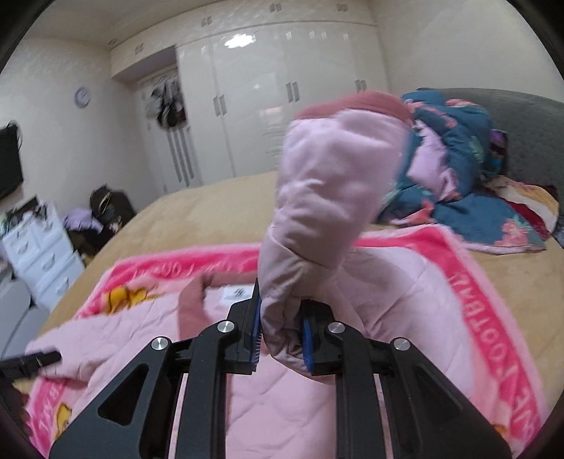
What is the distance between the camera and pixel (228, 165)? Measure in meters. 2.35
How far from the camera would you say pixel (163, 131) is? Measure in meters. 2.56
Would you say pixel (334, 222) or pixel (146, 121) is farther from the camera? pixel (146, 121)
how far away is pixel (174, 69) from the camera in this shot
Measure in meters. 2.09
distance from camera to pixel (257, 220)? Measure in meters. 0.80
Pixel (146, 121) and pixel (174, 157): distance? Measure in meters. 0.77
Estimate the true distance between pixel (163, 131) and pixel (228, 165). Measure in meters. 1.32
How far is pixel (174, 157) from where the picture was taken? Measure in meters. 2.78
